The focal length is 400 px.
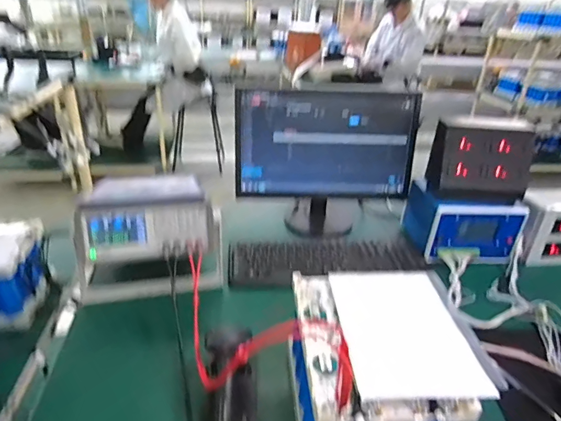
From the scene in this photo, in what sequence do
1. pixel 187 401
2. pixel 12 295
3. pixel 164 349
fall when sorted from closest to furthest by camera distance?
pixel 187 401 → pixel 164 349 → pixel 12 295

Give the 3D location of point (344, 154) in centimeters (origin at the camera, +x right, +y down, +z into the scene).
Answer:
(15.6, -13.7, 97.6)

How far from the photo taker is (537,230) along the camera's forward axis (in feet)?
2.92

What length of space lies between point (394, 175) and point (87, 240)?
2.297ft

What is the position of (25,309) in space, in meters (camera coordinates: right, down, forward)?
(-0.554, 0.216, 0.866)

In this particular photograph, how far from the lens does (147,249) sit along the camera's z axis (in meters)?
0.72

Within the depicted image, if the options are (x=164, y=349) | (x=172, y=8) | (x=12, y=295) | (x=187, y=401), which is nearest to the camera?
(x=187, y=401)

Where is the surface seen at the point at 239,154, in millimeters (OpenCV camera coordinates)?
(-95, -132, 937)

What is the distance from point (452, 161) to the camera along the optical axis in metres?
0.86

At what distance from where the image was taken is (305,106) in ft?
3.00

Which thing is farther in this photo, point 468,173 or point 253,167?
point 253,167

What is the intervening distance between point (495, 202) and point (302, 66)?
2.14 meters

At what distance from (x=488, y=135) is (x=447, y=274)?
308mm

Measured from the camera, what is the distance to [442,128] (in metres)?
0.84

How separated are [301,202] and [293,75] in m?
1.94

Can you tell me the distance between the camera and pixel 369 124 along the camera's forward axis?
949 millimetres

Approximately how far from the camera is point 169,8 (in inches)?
100.64

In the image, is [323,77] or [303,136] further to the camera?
[323,77]

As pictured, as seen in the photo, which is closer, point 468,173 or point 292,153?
point 468,173

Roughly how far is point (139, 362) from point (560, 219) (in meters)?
0.92

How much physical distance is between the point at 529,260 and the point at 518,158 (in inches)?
9.49

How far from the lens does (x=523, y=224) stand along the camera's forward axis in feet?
2.88

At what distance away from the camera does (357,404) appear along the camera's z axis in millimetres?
420
